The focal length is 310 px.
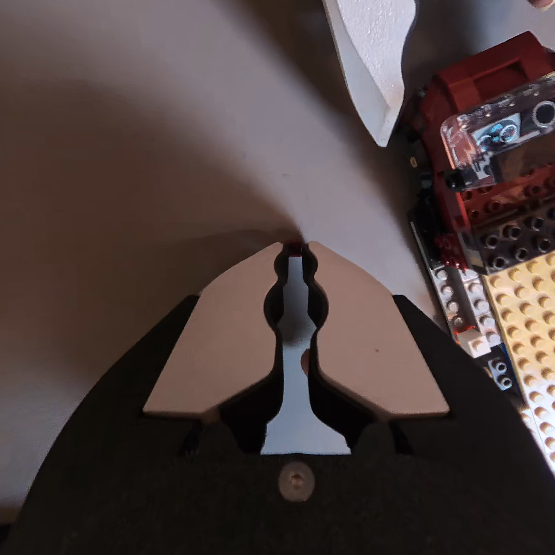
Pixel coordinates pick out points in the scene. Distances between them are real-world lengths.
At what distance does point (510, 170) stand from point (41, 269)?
0.198 meters

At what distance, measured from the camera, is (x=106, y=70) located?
140 mm

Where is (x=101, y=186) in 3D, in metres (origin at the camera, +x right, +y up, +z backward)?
(-0.082, 0.044, -0.150)

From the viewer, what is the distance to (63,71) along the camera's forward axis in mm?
141

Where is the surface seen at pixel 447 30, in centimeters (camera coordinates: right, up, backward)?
(7.4, 10.7, -12.4)

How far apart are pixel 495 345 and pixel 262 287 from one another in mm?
118

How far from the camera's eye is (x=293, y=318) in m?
0.154

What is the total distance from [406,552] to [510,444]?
0.030 meters

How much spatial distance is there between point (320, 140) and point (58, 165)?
12.3 centimetres

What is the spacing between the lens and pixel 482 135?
9.4 cm

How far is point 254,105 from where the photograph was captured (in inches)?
5.39

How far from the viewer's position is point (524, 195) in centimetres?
11.0

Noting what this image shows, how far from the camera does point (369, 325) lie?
84mm

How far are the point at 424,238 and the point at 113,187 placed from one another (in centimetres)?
14.6

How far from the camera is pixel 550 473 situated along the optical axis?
0.052 m

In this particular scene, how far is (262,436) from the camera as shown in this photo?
0.164m

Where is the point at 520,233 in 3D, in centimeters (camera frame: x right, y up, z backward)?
(8.4, 1.5, -10.0)
